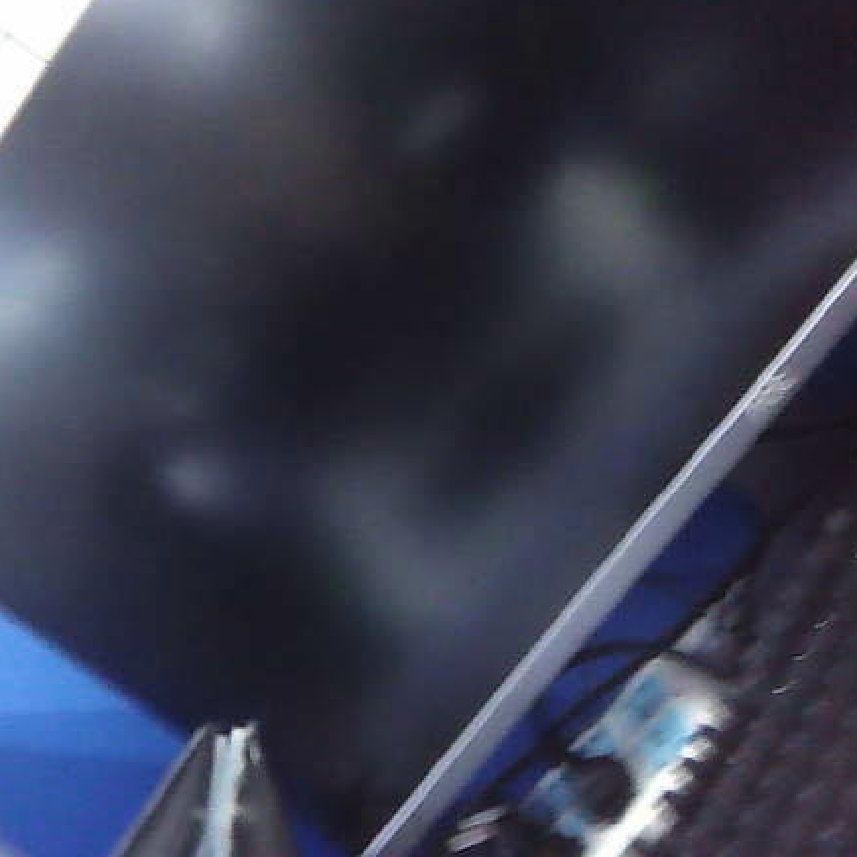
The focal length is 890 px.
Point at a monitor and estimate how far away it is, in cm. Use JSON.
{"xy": [416, 347], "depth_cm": 41.9}
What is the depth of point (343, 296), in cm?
41.5
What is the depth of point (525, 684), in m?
0.441
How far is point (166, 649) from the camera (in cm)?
44.7
